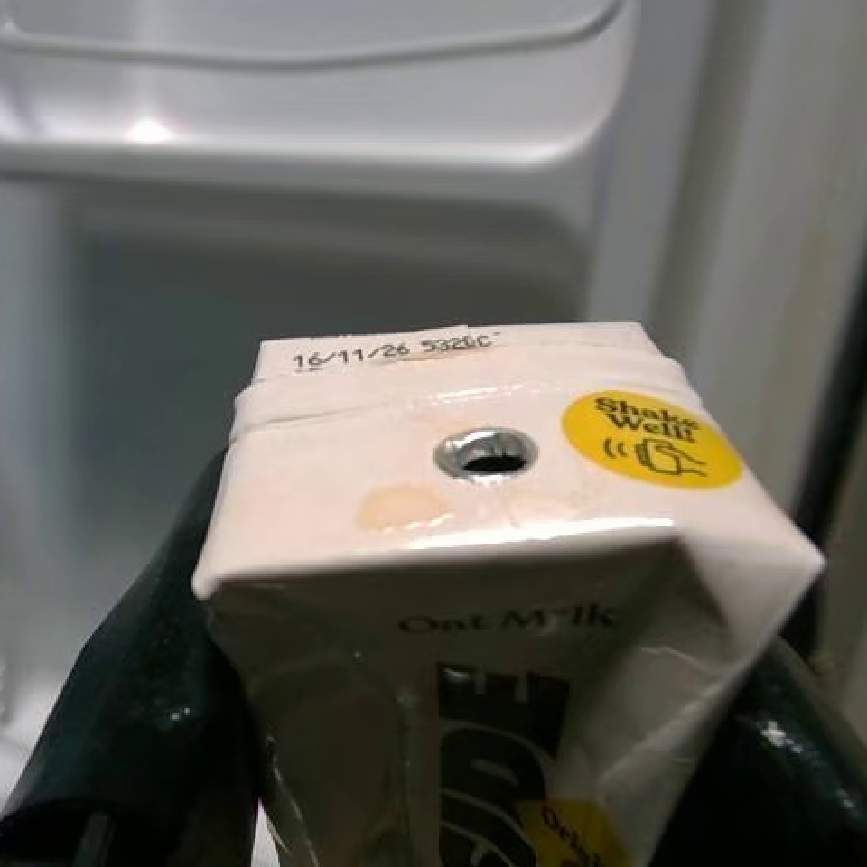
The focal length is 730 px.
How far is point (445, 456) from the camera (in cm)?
6.1
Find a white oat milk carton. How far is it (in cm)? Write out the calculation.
Position in the image: (506, 477)
Edges: (199, 595), (801, 595)
Apparent size = 801 − 199 = 602 px
True size ≈ 4.5 cm
Depth = focal length × true size / apparent size = 730 × 4.5 / 602 = 5.5 cm
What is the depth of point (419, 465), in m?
0.06
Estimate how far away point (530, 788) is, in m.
0.06
